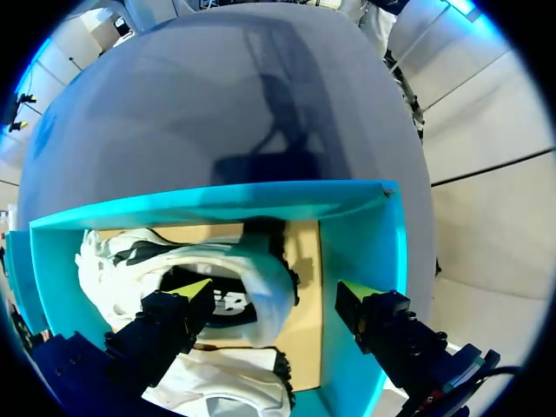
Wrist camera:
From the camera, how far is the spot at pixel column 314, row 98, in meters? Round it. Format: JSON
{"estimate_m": 0.24}
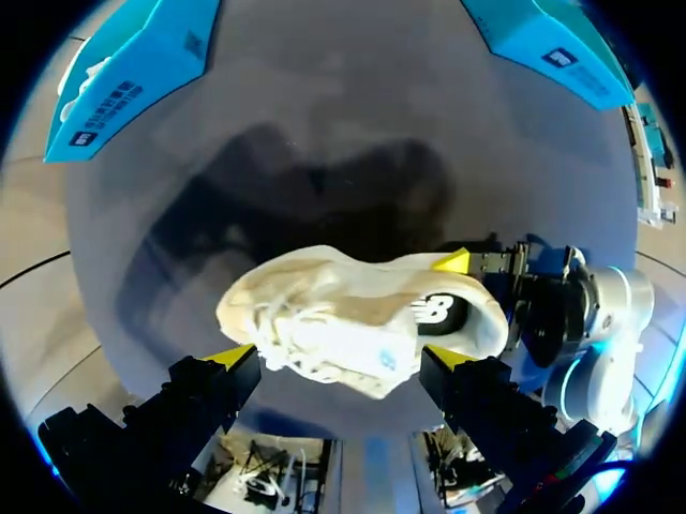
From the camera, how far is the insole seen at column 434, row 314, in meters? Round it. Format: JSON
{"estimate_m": 0.22}
